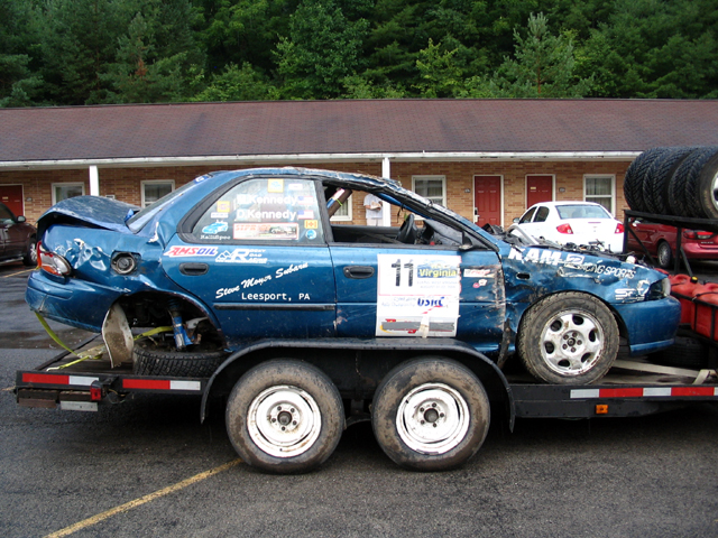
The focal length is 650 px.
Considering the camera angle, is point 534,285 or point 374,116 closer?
point 534,285

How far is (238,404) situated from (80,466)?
4.05 feet

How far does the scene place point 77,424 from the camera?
17.2 ft

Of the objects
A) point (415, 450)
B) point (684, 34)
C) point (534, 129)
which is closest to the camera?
point (415, 450)

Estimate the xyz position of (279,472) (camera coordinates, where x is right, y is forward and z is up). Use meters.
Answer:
(-0.51, 4.18, -1.31)

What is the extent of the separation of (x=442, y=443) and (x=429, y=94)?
37693mm

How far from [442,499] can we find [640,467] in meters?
1.44

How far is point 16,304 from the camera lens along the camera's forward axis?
435 inches

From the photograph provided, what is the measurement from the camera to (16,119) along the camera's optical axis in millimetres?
22062

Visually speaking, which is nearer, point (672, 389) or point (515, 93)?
point (672, 389)

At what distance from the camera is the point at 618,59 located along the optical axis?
124ft

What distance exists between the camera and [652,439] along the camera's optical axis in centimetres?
485

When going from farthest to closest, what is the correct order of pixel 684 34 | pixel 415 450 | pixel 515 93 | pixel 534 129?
pixel 684 34 → pixel 515 93 → pixel 534 129 → pixel 415 450

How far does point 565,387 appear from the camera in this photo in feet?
14.2

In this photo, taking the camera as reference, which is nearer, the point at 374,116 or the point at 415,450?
the point at 415,450

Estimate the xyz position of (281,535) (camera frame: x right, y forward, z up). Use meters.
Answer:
(-0.42, 3.49, -1.43)

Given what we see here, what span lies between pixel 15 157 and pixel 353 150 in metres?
9.76

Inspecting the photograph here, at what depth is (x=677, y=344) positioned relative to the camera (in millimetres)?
5160

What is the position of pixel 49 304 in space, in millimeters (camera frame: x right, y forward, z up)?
(-2111, 4430, -241)

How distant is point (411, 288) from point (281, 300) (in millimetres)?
883

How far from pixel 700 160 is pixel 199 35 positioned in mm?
49777

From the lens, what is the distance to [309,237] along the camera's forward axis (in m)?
4.48

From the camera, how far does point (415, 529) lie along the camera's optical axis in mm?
3543
